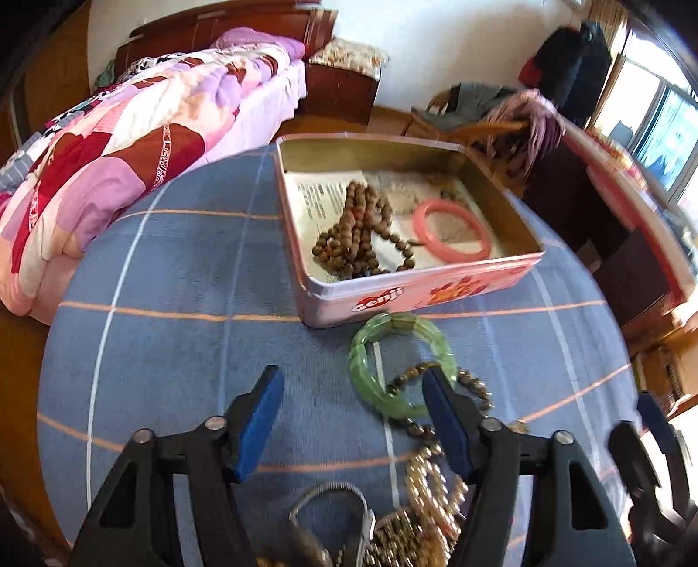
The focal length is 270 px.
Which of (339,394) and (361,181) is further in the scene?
(361,181)

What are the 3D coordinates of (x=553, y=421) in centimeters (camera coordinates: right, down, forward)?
(15.8, 9.5, 15.0)

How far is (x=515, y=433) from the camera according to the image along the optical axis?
0.07 meters

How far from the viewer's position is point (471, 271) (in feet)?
0.52

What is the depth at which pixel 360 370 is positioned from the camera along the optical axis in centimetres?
13.5

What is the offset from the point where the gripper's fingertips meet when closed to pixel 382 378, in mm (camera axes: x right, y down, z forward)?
(18, 11, 22)

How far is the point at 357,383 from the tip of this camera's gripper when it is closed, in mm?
10

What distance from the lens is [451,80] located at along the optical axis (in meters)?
1.59

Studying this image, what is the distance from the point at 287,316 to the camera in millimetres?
163

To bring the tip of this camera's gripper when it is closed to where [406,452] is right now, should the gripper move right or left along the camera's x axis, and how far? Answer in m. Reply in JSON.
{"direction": "right", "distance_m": 0.031}

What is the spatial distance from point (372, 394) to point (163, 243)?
18.0 cm

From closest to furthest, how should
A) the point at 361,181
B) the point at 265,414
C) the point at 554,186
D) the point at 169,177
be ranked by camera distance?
1. the point at 265,414
2. the point at 361,181
3. the point at 169,177
4. the point at 554,186

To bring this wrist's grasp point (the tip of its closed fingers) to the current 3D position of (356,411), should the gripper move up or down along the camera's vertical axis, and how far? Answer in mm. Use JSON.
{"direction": "down", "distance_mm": 27}

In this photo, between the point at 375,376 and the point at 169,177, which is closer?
the point at 375,376

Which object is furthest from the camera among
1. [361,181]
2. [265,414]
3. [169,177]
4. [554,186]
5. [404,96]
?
[404,96]

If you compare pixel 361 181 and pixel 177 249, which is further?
pixel 361 181

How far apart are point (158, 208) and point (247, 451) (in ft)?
0.69

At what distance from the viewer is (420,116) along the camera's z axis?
967mm

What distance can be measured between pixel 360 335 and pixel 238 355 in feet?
0.23

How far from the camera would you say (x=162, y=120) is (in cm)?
42.1

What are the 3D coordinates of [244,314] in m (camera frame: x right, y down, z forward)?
(-0.066, 0.009, 0.157)

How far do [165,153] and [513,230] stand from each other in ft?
1.88

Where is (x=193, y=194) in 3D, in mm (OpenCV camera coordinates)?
(-138, -92, 191)

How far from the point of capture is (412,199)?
9.49 inches

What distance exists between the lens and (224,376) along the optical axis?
13.4 cm

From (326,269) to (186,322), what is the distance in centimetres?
9.9
